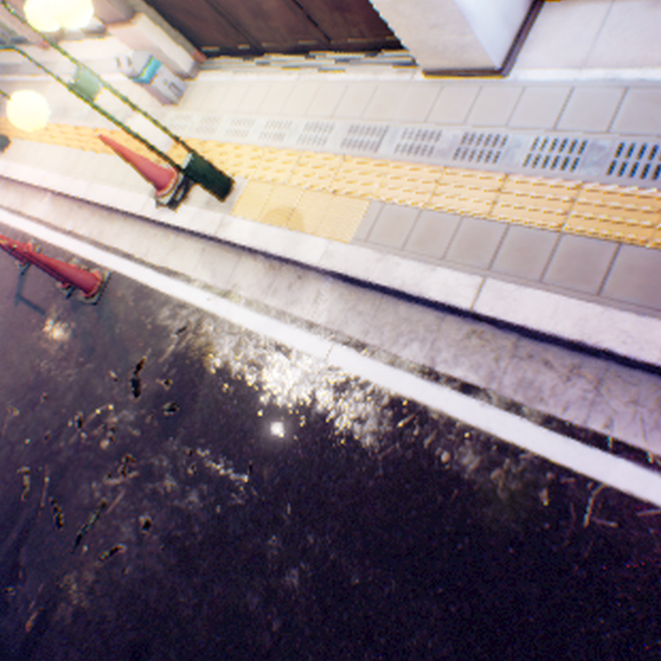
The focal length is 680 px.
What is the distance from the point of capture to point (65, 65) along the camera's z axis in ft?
32.8

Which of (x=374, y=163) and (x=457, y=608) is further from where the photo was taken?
(x=374, y=163)

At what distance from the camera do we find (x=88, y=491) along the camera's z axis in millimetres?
6016

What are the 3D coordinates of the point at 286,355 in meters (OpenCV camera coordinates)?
(-0.34, 0.17, 5.21)

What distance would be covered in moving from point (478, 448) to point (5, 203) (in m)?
8.50

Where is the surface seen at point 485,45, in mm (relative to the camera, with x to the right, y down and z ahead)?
(1021, -1903, 4435)

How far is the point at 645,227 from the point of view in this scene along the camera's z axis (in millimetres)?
3669

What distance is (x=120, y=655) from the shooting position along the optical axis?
199 inches

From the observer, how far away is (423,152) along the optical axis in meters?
4.87

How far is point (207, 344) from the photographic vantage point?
229 inches

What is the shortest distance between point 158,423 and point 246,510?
4.46 feet

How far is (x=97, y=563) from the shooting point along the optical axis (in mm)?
5586

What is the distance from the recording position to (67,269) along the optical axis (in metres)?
6.98

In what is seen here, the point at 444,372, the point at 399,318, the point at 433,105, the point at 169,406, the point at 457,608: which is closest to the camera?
the point at 457,608

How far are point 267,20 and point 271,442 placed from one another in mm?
3703

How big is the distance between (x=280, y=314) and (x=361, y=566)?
206 cm

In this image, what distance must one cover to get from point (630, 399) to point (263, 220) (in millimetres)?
3227

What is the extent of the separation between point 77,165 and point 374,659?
682 centimetres

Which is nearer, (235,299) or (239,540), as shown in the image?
(239,540)

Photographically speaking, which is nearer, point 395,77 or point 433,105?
point 433,105

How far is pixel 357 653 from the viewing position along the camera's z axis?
3990 millimetres

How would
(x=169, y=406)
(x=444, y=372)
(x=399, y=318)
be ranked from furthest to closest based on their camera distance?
(x=169, y=406) → (x=399, y=318) → (x=444, y=372)

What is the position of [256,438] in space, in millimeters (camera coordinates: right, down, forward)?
(-549, 772, 5069)
